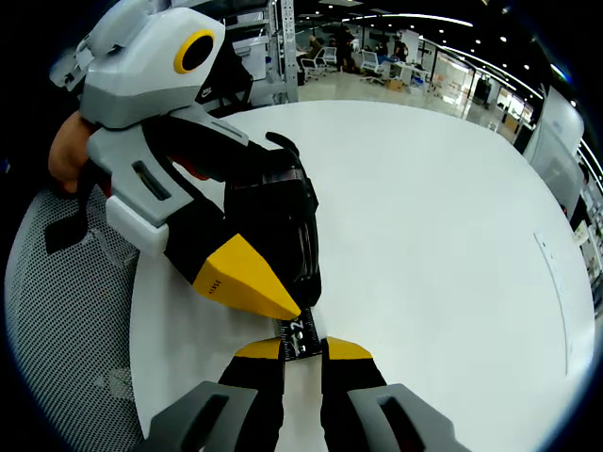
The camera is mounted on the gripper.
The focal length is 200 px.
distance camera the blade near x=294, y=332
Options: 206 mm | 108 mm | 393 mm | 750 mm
108 mm
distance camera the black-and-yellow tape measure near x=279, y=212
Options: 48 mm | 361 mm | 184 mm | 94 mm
94 mm
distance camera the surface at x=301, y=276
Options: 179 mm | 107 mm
107 mm
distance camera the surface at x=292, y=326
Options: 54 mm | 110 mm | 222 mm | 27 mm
110 mm
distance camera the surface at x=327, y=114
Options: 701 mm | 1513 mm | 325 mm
325 mm
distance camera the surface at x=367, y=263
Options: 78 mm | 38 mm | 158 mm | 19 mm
158 mm
